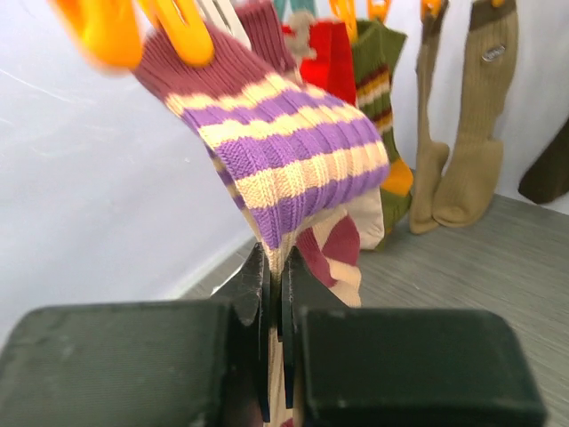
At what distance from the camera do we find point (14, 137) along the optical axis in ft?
1.324

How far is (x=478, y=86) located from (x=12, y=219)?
598 mm

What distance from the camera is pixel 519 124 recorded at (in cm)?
47.0

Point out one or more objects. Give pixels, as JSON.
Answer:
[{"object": "orange clip", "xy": [182, 31]}]

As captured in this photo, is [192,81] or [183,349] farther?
[192,81]

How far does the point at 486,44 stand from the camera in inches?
15.14

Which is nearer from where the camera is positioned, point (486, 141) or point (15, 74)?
point (15, 74)

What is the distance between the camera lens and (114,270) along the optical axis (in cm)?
54.7

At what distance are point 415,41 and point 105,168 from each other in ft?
1.588

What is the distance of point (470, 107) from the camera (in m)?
0.440

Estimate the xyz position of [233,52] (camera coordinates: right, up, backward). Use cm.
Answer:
(-1.8, 5.5, -11.9)

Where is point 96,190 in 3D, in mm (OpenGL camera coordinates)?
(-267, 31, -487)

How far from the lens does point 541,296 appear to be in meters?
0.416

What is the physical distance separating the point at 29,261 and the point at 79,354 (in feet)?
1.773

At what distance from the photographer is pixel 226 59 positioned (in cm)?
11.8

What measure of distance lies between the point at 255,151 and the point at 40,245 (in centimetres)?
49.4

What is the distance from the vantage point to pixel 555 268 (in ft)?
1.438

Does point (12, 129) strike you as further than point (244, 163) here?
Yes
